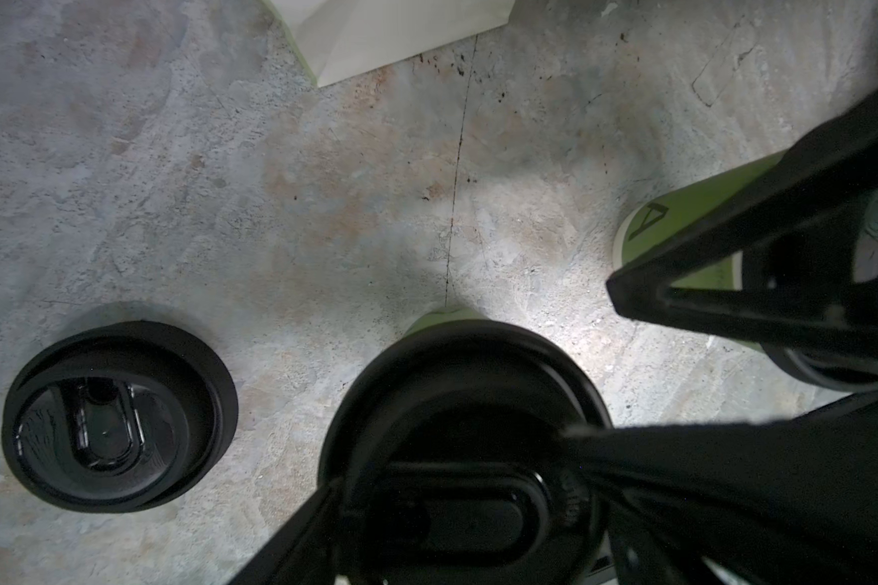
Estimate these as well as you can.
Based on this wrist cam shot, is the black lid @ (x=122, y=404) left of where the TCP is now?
Yes.
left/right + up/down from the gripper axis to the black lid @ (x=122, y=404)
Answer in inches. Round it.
Go 6 in to the left and 1 in down.
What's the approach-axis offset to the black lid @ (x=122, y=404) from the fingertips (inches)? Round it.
2 in ahead.
